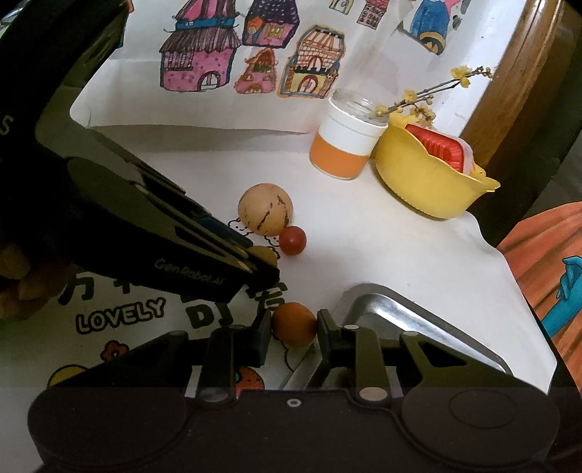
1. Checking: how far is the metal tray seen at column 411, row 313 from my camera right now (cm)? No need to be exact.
21 cm
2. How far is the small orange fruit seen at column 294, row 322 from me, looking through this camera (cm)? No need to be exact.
14 cm
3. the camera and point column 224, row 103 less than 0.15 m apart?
no
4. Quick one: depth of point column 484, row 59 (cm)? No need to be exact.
32 cm
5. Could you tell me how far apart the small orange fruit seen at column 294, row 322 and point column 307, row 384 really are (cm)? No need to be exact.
4 cm
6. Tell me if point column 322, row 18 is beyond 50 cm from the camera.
no
